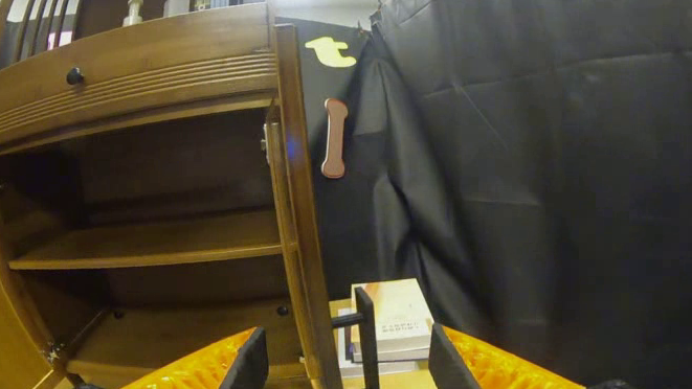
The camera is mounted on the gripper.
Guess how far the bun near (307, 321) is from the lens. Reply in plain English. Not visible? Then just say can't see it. can't see it
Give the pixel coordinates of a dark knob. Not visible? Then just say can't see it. (73, 77)
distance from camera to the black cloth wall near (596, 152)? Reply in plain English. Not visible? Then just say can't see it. The distance from the camera to the black cloth wall near (596, 152) is 22.3 in.
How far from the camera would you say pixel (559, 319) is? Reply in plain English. The camera is separated from pixel (559, 319) by 26.7 in.
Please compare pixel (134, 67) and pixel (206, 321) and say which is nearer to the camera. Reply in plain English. Of pixel (134, 67) and pixel (206, 321), the one in front from the camera's view is pixel (134, 67).
